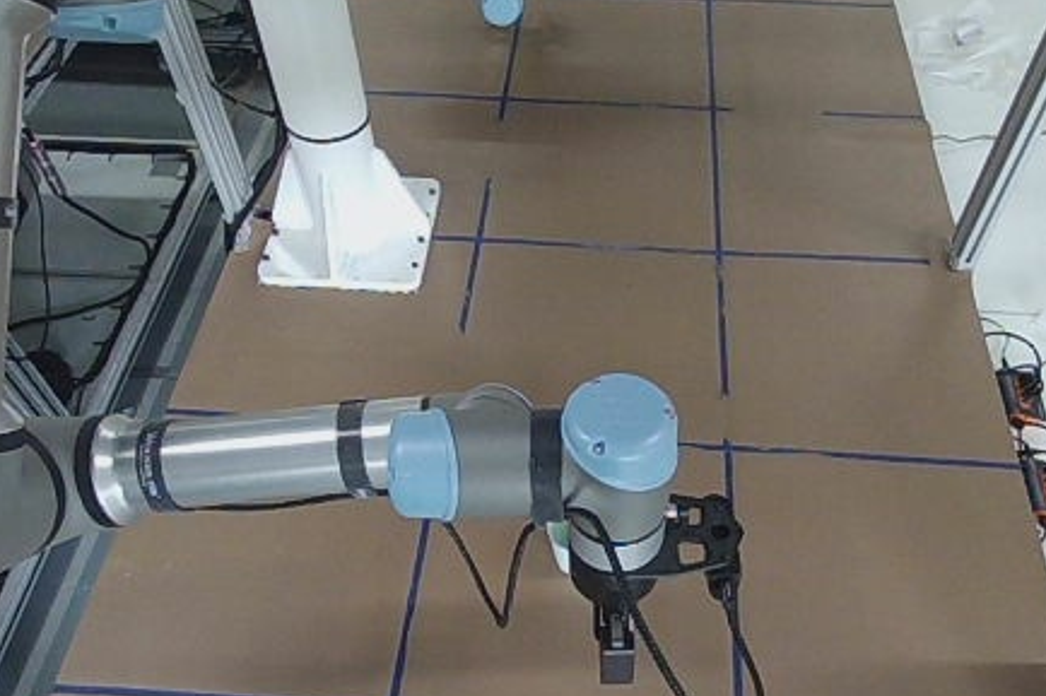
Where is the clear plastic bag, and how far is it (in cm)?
(965, 49), 194.8 cm
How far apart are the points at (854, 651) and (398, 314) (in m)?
0.819
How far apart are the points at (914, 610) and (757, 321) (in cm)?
50.8
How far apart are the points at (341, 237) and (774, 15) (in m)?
1.110
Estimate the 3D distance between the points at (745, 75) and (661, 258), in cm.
58.0
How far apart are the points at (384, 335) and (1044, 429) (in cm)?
102.4
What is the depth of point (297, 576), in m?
1.119
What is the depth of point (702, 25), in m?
1.867
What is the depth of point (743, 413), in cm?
127.1
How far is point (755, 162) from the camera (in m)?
1.603
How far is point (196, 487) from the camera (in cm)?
72.2
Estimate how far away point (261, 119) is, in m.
1.327
